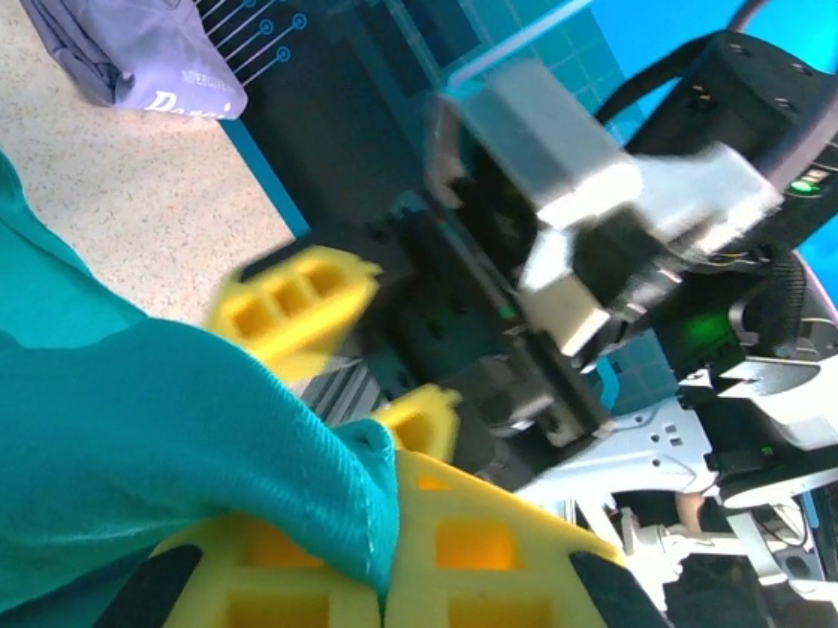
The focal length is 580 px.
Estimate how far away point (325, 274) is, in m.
0.17
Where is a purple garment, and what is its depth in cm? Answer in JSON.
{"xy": [124, 32], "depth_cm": 52.1}
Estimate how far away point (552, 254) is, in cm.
13.5
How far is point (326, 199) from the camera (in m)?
0.75
